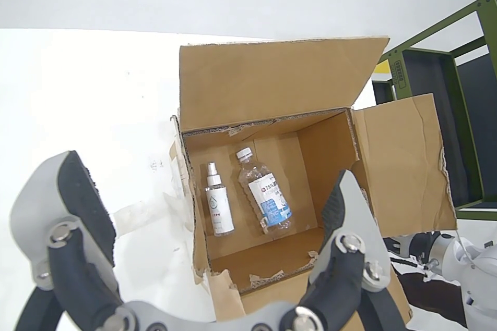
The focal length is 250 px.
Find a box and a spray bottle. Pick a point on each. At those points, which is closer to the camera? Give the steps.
Box: at (273, 81), depth ≈ 33.0 cm
Spray bottle: at (217, 206), depth ≈ 46.6 cm
Depths: 33.0 < 46.6
Answer: box
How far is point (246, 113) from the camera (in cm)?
35.9
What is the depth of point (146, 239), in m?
0.468
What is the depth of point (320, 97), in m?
0.383
